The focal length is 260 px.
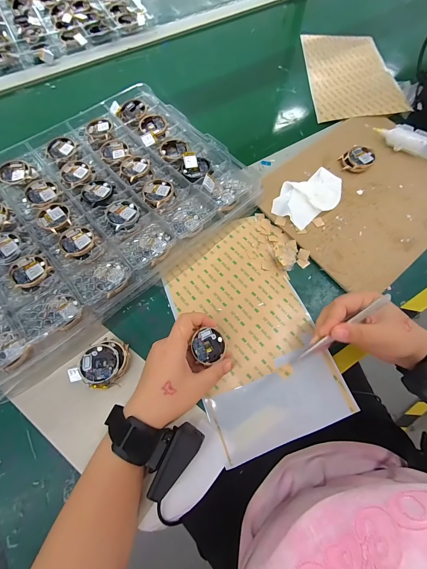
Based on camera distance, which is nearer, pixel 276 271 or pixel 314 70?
pixel 276 271

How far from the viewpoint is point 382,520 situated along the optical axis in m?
0.196

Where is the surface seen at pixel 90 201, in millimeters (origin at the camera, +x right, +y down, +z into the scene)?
(-175, -118, 377)

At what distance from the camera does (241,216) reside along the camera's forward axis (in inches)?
16.49

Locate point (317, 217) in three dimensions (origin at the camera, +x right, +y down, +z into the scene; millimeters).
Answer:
(160, -103, 408)

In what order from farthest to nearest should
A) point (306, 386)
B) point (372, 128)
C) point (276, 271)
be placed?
point (372, 128) → point (276, 271) → point (306, 386)

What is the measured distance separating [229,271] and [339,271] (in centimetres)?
15.6

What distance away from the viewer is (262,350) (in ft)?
1.116

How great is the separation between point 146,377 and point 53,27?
77.9 cm

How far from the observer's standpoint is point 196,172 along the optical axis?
1.310ft

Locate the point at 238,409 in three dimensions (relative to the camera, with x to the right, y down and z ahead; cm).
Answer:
(3.0, 15.0, 31.8)

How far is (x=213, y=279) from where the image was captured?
378mm

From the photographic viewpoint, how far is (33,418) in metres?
0.309

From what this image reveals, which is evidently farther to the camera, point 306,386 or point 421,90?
point 421,90

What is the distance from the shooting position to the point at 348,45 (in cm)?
61.0

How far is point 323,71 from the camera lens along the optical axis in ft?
1.880

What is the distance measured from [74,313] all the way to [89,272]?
53 millimetres

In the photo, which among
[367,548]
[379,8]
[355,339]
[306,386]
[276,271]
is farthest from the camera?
[379,8]

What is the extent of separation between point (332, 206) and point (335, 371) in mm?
245

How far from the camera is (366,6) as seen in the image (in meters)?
0.846

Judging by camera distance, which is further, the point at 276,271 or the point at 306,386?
the point at 276,271

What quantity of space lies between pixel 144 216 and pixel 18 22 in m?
0.627

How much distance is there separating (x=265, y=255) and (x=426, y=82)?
47.9 centimetres
